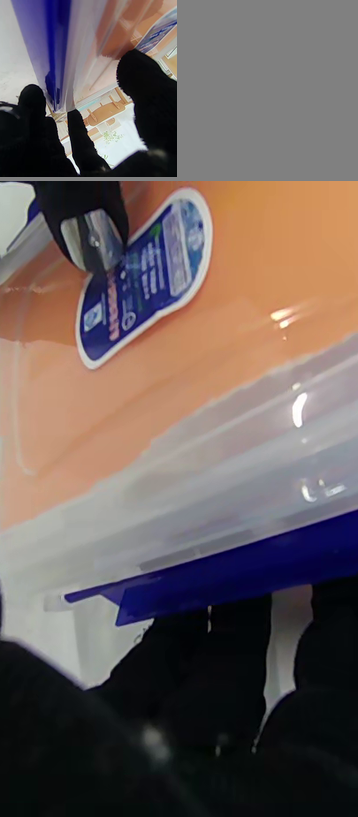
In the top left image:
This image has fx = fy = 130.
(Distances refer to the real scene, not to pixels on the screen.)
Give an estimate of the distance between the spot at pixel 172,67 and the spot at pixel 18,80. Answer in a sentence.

The direct distance between the spot at pixel 172,67 and the spot at pixel 18,80 works out to 77.9 centimeters.

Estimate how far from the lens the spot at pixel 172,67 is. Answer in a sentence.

The spot at pixel 172,67 has a depth from the camera of 75.1 centimeters.

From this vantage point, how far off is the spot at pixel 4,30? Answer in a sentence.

In this image, the depth of the spot at pixel 4,30 is roughly 10.4 centimeters.

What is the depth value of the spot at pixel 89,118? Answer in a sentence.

The estimated depth of the spot at pixel 89,118 from the camera is 58.3 centimeters.

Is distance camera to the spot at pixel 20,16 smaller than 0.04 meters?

No

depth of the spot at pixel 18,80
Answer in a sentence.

From the viewpoint of this photo, the spot at pixel 18,80 is 17.7 centimeters away.

